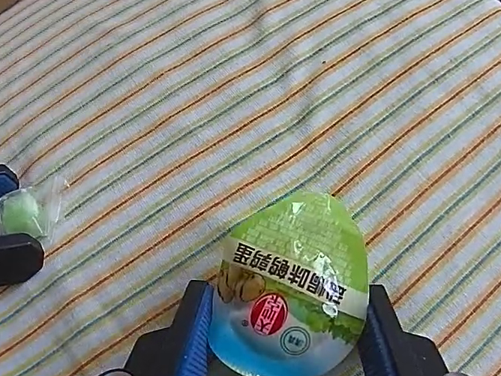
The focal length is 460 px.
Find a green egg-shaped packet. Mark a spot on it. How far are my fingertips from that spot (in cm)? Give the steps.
Where the fingertips would meet: at (283, 306), depth ≈ 12.9 cm
Green egg-shaped packet: at (292, 285), depth ≈ 10.8 cm
Forward = object depth - fingertip depth = 10.8 - 12.9 = -2.1 cm
Right of the fingertips ≈ 0.2 cm
Down from the fingertips ≈ -1.1 cm
Distance = √(forward² + right² + down²) = √((-2.1)² + 0.2² + (-1.1)²) = 2.4 cm
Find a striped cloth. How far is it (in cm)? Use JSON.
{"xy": [262, 44], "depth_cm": 17.0}
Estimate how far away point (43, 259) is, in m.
0.133
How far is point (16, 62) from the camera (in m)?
0.173
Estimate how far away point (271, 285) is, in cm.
10.8
